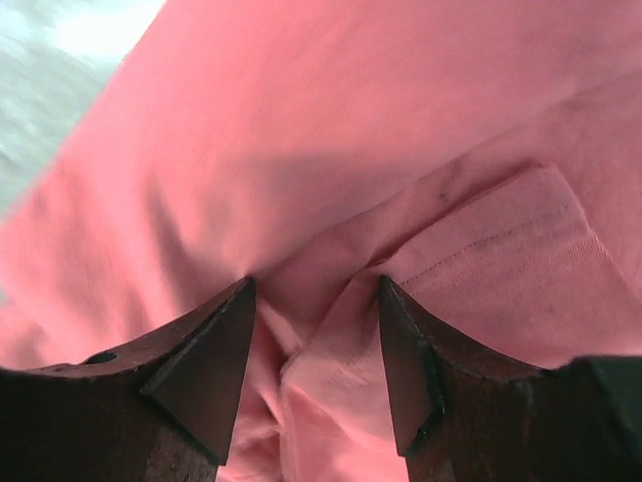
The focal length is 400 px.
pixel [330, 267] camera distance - 14.8 cm
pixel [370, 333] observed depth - 15.5 cm
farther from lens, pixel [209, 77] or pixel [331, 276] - pixel [331, 276]
